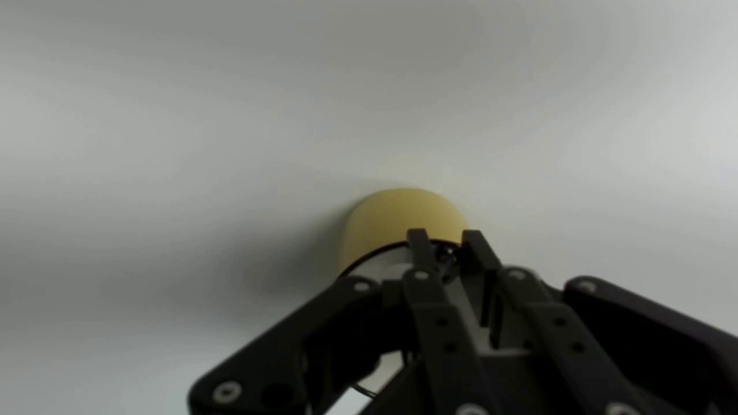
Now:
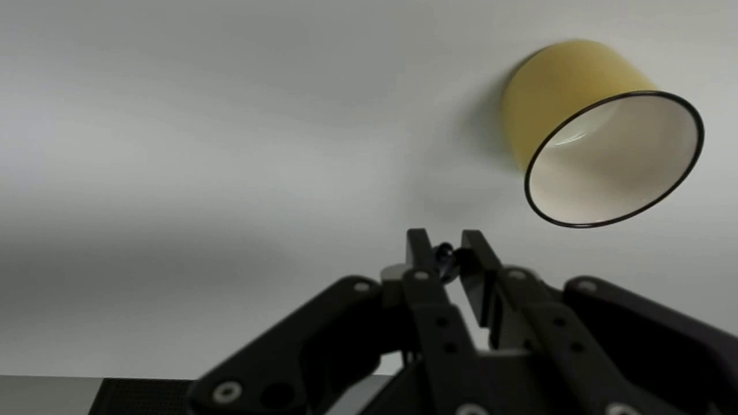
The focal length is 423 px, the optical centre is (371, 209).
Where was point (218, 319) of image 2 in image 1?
out of view
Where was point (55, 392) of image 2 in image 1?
out of view
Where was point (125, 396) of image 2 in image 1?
out of view
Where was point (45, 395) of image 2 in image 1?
out of view
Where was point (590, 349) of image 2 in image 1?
on the gripper
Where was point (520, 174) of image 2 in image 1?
hidden
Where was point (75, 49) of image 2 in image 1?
out of view
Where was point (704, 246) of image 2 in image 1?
out of view
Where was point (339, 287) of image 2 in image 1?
on the gripper
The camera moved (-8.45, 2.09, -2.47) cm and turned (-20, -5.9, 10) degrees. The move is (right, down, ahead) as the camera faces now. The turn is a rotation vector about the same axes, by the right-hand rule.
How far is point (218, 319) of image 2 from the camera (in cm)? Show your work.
Same point in image 1: out of view, so can't triangulate
Estimated depth ≈ 48.9 cm
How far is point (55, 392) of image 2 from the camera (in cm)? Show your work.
Same point in image 1: out of view, so can't triangulate
Estimated depth ≈ 106.6 cm
